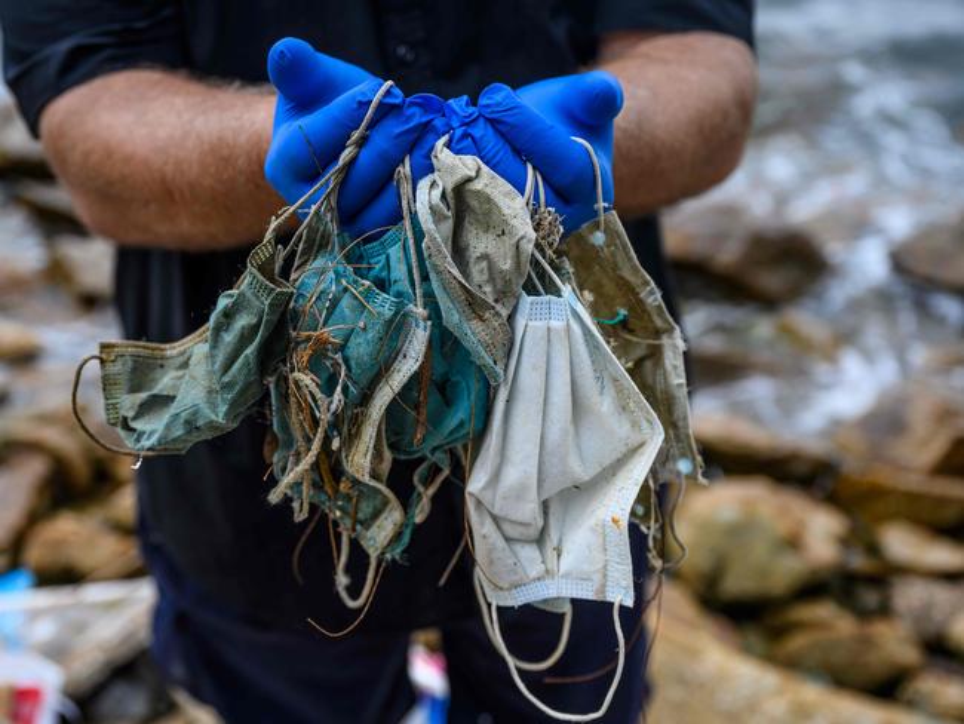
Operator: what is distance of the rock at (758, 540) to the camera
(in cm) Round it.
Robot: 210 cm.
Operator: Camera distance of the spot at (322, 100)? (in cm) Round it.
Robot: 87 cm.
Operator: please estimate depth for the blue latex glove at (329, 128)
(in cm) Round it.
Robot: 84 cm.
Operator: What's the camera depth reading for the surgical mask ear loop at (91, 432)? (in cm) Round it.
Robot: 91 cm.
